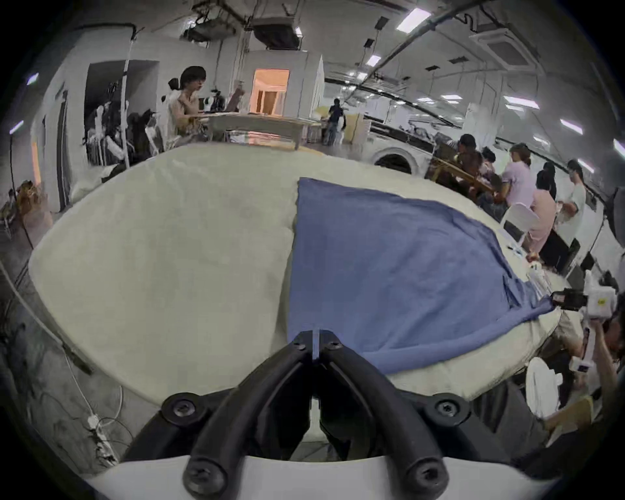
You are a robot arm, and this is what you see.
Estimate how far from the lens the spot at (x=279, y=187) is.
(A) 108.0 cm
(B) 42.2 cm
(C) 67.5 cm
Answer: B
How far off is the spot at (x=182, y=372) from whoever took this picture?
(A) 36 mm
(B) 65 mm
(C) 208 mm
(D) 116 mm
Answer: D
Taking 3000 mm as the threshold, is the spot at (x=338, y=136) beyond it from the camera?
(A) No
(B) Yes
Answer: B
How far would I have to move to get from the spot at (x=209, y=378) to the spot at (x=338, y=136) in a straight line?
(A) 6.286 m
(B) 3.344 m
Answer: A
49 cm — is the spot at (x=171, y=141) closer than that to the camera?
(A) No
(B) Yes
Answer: A
